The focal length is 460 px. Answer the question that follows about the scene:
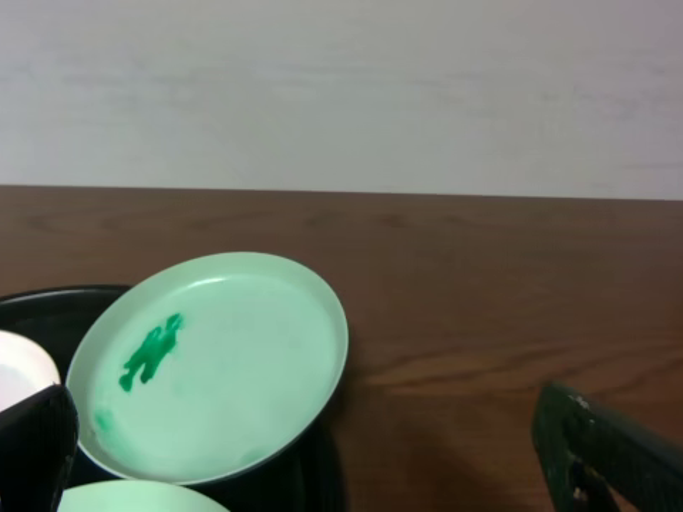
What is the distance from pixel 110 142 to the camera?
1.845 ft

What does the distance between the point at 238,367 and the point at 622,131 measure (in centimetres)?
53.9

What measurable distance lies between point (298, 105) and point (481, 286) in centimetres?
29.7

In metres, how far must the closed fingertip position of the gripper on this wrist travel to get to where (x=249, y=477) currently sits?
0.168

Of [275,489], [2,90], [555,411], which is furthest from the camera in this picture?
[2,90]

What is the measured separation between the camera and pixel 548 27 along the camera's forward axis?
1.706 ft

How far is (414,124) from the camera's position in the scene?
567 millimetres

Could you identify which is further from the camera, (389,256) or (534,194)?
(534,194)

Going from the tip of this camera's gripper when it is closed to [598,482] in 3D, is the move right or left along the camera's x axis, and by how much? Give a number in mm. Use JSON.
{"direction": "right", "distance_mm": 55}

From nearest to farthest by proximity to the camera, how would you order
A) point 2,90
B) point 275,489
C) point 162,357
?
1. point 275,489
2. point 162,357
3. point 2,90

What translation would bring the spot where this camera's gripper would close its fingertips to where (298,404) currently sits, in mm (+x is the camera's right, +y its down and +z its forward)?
(-16, 53, 176)

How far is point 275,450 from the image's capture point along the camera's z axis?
0.754 feet

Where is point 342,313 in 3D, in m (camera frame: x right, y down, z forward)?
(0.000, 0.037, 0.301)

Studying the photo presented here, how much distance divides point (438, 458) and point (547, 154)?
0.444 metres

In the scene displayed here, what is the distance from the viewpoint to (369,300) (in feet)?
1.337

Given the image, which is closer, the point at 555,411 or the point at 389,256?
the point at 555,411

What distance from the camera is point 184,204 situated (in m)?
0.558

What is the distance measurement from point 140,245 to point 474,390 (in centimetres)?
34.9

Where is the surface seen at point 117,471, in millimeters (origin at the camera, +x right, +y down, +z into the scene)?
(-117, 113, 230)

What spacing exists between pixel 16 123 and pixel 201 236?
30.4cm

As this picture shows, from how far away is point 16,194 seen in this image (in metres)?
0.558

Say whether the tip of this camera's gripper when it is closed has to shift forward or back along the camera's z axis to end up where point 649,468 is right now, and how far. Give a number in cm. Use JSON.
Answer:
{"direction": "back", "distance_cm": 2.5}

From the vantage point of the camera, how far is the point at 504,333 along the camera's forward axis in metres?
0.382

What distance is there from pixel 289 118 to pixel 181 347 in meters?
0.339

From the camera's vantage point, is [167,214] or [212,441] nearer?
[212,441]

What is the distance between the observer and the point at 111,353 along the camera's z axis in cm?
30.9

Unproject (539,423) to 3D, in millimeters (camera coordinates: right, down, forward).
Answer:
(40, 34, 99)
